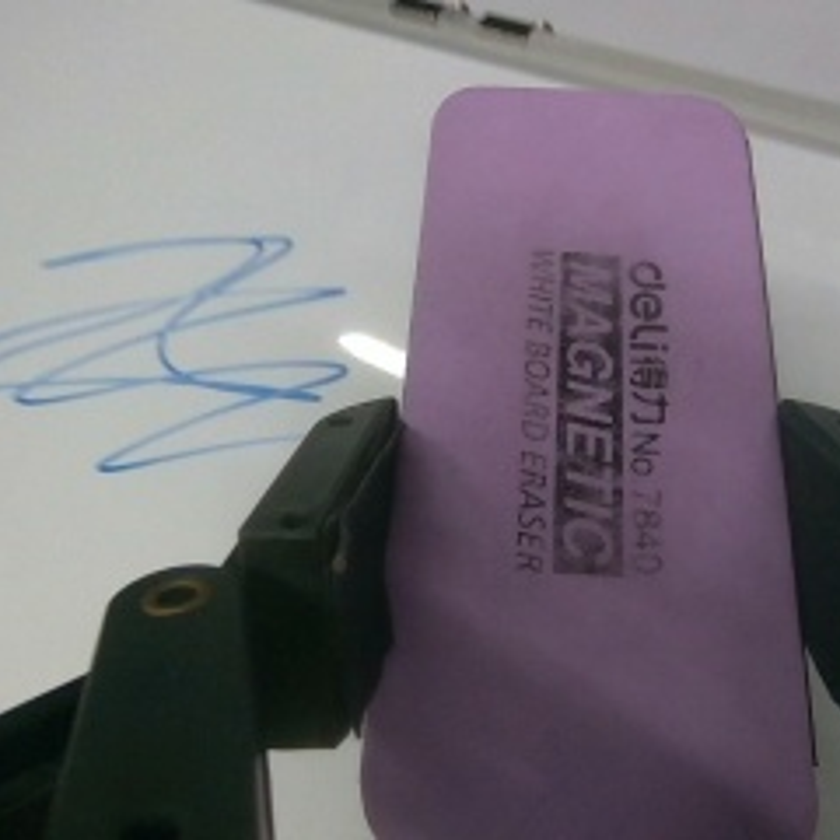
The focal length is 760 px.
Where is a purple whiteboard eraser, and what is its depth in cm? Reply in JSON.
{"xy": [589, 708], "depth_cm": 8.2}
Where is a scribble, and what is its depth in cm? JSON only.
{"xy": [92, 355], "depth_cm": 20.1}
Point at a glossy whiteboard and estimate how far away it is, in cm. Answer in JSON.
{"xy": [96, 201], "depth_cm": 23.0}
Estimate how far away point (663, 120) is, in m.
0.119
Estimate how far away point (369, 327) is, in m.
0.192
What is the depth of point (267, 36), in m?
0.256
